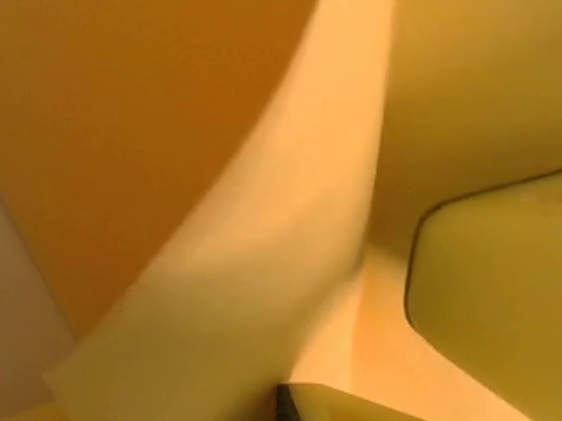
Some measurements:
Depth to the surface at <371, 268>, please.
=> around 10.3 centimetres
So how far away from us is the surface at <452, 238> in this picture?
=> around 8.0 centimetres
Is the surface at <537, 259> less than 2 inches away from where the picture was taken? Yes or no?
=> no
